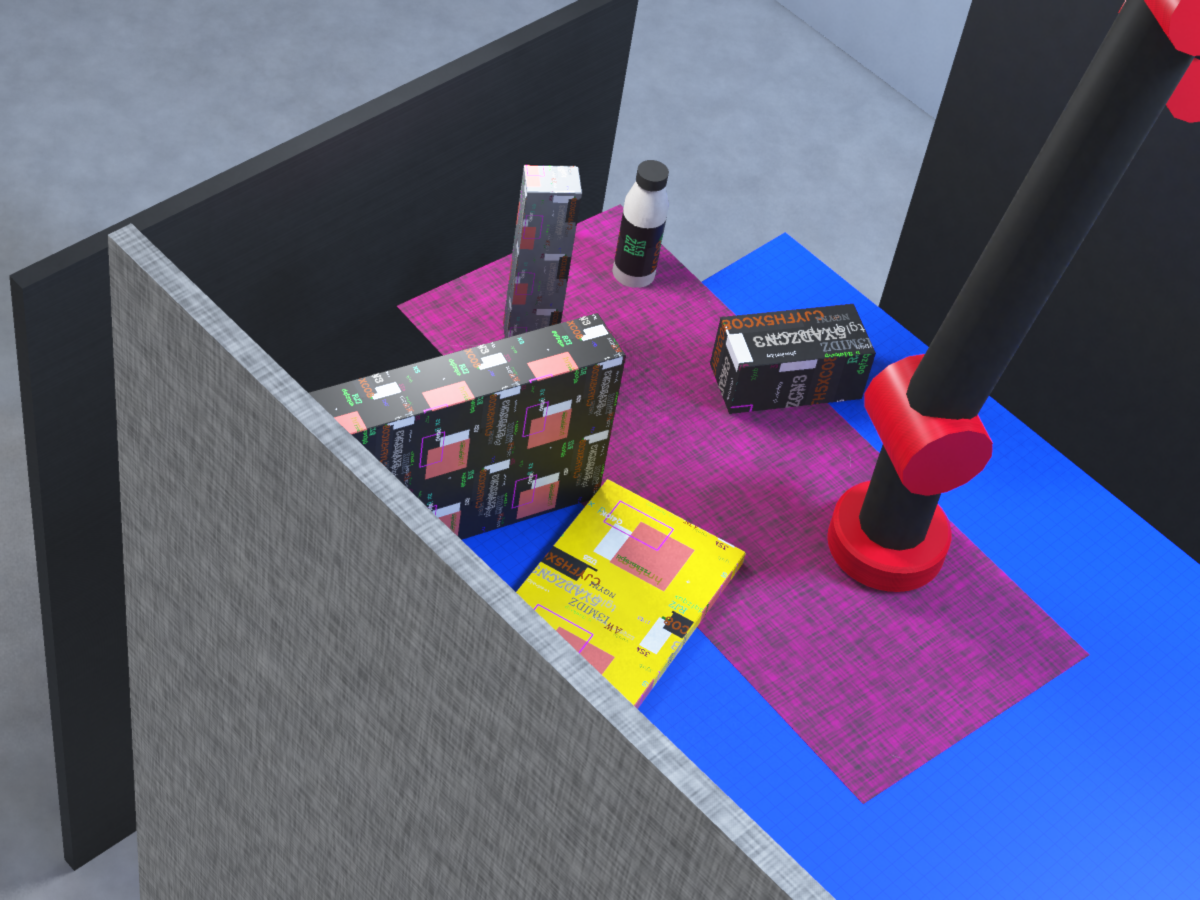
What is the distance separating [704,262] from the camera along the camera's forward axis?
11.577ft

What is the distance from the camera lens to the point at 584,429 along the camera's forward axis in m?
2.014

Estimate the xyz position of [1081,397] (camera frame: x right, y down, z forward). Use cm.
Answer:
(52.1, -5.7, 251.0)

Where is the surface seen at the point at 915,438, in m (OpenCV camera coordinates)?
(0.263, -0.010, 1.935)

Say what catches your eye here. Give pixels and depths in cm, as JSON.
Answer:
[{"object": "book", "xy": [630, 586], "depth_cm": 202.3}]

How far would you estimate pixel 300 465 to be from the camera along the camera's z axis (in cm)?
157.3

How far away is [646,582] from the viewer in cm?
202.8

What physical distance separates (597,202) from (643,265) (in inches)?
13.57

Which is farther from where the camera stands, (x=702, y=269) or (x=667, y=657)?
(x=702, y=269)

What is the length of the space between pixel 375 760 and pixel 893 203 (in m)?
2.148

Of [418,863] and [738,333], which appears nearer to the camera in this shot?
[418,863]

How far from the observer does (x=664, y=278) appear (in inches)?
90.59

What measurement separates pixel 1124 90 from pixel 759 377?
1.824 feet

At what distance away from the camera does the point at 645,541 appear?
6.752 ft

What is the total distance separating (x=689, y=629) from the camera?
200.1 centimetres

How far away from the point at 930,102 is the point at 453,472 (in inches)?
80.18

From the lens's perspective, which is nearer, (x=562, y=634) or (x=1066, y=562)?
(x=562, y=634)

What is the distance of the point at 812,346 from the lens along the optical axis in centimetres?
217.1
